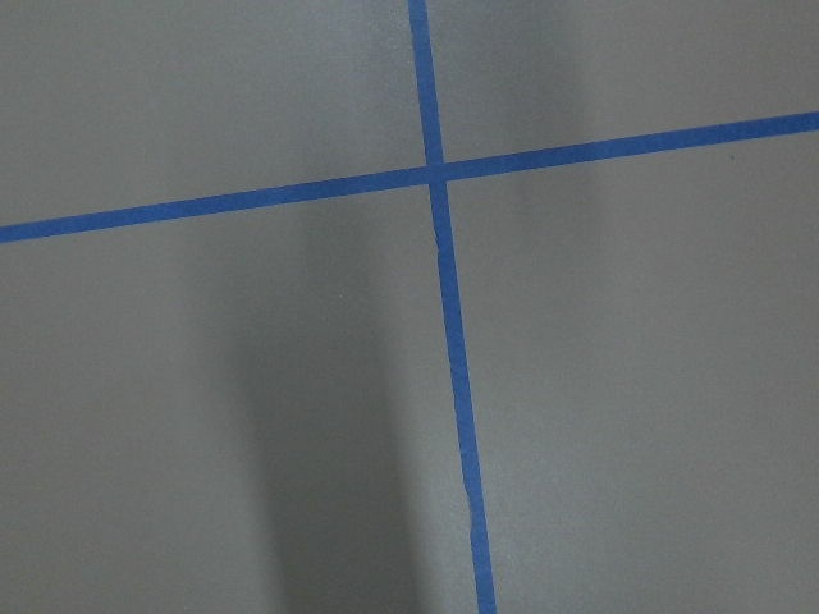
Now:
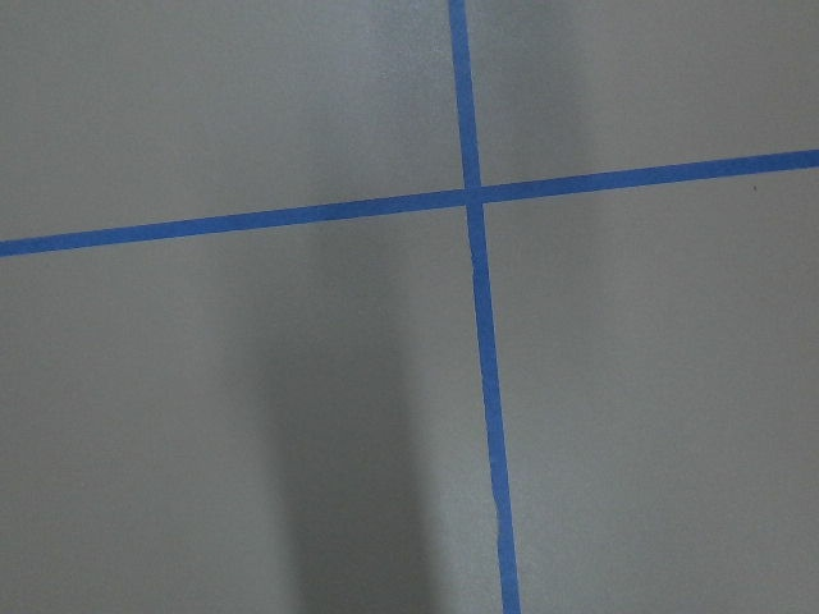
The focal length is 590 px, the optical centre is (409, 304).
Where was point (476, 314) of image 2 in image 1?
[443, 298]
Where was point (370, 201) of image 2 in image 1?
[328, 182]
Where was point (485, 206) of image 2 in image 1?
[448, 184]
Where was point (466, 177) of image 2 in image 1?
[428, 153]
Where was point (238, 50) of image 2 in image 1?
[184, 24]
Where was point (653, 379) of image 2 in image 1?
[629, 362]
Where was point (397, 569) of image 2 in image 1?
[367, 566]
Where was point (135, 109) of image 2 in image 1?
[77, 91]
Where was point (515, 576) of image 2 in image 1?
[489, 569]
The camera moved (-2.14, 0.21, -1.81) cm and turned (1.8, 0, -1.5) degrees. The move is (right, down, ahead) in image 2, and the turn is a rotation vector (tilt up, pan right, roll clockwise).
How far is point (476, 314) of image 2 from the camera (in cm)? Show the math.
In image 1: (443, 298)
Lens distortion: small
Corrected for the turn = (443, 298) rotated by (-1.8, 0, 1.5) degrees = (443, 317)
Shift in x = 443 - 476 = -33 px
Pixels from centre = 443 - 409 = 34 px
Depth = (focal length * move right - pixels from centre * move ahead) / shift = (590 * (-2.14) - 34 * (-1.81)) / (-33) = (-1262.6 - (-61.54)) / (-33) = -1201.06 / (-33) = 36.4 cm
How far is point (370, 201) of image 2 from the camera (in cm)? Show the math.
In image 1: (328, 182)
Lens distortion: small
Corrected for the turn = (328, 182) rotated by (-1.8, 0, 1.5) degrees = (331, 199)
Shift in x = 331 - 370 = -39 px
Pixels from centre = 331 - 409 = -78 px
Depth = (focal length * move right - pixels from centre * move ahead) / shift = (590 * (-2.14) - (-78) * (-1.81)) / (-39) = (-1262.6 - 141.18) / (-39) = -1403.78 / (-39) = 36.0 cm
